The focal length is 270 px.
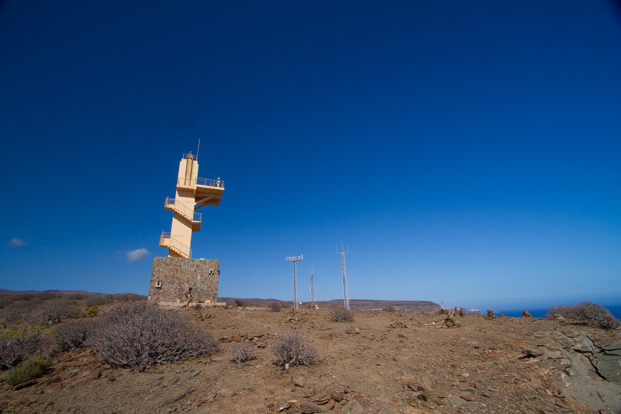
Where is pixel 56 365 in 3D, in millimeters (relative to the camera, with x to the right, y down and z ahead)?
(-5260, 3288, 5566)

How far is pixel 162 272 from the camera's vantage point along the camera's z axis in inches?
665

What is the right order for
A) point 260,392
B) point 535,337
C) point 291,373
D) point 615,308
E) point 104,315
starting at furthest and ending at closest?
point 615,308 > point 104,315 > point 535,337 > point 291,373 > point 260,392

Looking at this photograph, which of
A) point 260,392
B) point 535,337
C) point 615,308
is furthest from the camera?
point 615,308

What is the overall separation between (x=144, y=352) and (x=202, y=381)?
159 cm

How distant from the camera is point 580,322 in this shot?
31.9ft

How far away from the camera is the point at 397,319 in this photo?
13.0 m

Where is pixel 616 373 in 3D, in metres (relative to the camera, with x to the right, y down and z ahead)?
(5.89, 3.21, 5.18)

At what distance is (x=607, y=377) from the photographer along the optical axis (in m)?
5.18

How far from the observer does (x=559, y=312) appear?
1202cm

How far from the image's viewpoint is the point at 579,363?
5609 mm

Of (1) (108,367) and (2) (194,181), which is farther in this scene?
(2) (194,181)

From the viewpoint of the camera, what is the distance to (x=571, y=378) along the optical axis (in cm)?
494

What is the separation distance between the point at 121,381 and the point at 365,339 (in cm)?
617

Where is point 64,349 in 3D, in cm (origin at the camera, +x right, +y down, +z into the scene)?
(-613, 353, 669)

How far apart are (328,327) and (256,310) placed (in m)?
6.27

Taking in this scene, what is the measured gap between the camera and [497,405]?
4109 millimetres

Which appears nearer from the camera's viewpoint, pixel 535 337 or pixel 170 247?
pixel 535 337

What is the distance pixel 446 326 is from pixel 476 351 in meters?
4.20

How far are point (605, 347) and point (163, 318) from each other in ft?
33.6

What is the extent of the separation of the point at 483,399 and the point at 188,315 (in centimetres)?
1121

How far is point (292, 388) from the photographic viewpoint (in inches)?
179
